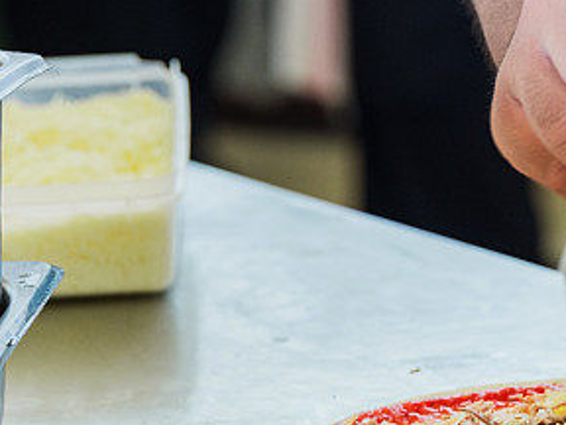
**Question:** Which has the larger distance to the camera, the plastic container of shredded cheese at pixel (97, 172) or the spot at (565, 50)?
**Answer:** The plastic container of shredded cheese at pixel (97, 172).

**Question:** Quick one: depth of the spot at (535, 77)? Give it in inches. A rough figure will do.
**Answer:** 42 inches.

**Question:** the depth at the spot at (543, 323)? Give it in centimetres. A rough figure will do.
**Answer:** 130 centimetres.

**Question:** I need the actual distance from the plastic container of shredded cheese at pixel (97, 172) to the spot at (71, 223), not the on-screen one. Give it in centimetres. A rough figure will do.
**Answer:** 4 centimetres.

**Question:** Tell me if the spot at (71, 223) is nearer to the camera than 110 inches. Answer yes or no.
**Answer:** Yes.

